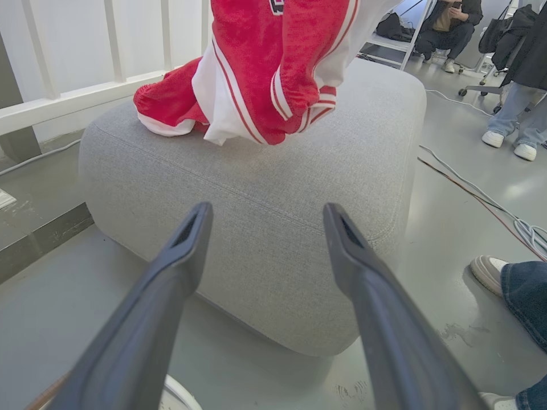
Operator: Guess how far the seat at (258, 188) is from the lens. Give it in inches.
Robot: I'd estimate 14.3 inches.
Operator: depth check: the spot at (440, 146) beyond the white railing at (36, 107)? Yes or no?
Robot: Yes.
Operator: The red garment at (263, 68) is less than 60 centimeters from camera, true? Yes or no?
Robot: Yes.
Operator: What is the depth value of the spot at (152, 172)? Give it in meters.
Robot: Somewhere near 0.391 meters.
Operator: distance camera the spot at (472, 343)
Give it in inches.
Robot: The depth is 24.4 inches.
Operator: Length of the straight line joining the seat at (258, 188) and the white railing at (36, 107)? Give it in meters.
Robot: Approximately 0.578 meters.
